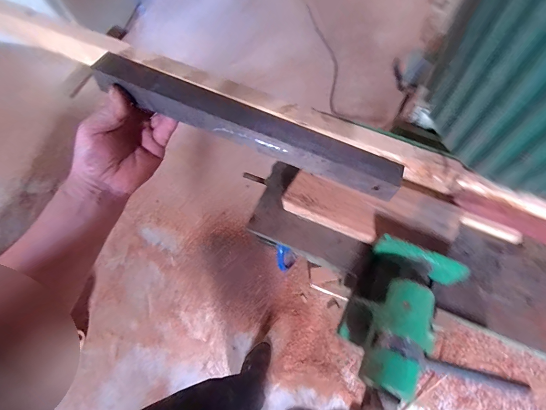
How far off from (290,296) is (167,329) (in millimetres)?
501

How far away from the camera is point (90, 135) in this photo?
1.117 ft

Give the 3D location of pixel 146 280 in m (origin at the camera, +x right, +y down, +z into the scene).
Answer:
(-0.528, 0.318, 1.395)

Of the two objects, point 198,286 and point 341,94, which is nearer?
point 198,286

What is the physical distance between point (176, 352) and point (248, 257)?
0.452 metres

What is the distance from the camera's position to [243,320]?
1.309 meters

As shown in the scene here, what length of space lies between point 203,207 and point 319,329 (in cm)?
73.9

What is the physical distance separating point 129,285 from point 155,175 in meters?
0.490

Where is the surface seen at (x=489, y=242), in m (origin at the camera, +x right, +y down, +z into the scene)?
(0.357, 0.061, 0.491)

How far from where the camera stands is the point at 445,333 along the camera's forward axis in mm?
1198

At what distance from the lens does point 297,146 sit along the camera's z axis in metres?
0.313

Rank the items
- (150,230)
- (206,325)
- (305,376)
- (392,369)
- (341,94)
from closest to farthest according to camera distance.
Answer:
(392,369)
(305,376)
(206,325)
(150,230)
(341,94)

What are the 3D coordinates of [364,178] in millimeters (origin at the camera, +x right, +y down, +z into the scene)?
(93, -27, 315)

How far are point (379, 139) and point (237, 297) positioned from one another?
1036 mm

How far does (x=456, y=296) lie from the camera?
1.513ft

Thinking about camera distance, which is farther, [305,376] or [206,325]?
[206,325]

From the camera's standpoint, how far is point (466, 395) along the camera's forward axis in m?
1.099

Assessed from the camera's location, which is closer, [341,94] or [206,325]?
[206,325]

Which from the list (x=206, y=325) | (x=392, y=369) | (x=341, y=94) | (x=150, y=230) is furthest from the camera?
(x=341, y=94)

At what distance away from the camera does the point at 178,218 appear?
148.6cm

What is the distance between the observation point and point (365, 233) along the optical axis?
47.4cm

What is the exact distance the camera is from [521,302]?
461mm

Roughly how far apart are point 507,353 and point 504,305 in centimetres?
94.7
